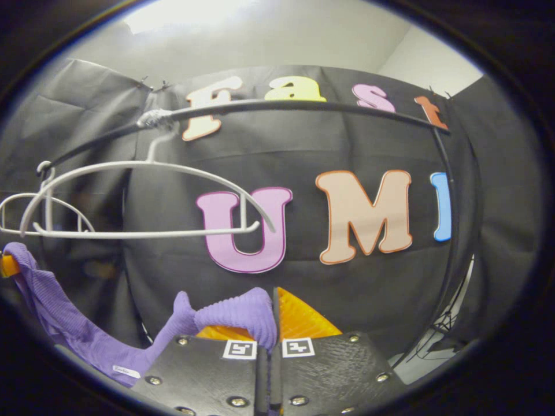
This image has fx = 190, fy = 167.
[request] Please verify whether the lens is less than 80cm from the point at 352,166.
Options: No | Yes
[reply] Yes
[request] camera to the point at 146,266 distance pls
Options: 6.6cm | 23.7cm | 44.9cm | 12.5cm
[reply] 44.9cm
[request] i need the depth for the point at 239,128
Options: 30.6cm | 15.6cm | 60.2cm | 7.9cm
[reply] 60.2cm
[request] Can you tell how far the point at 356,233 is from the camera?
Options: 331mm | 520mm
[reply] 520mm
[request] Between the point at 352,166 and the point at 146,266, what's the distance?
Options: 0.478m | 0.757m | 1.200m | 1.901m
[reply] 0.757m
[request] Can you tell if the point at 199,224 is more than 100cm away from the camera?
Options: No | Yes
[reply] No
